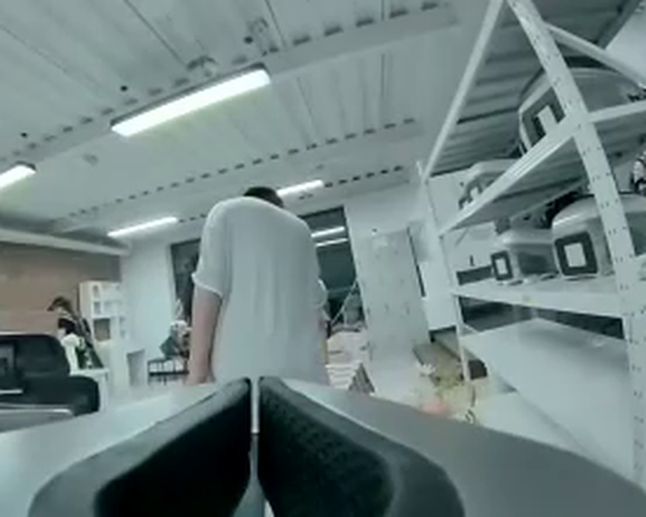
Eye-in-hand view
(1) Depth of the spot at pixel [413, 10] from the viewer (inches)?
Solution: about 84.4 in
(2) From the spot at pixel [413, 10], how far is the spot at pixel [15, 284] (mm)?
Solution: about 5590 mm
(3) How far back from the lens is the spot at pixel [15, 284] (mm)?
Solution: about 3800 mm
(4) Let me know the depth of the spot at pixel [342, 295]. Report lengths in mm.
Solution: about 5408 mm
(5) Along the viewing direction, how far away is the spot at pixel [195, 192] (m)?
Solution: about 4.319 m
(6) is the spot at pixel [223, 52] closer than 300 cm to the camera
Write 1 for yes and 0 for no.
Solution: 1
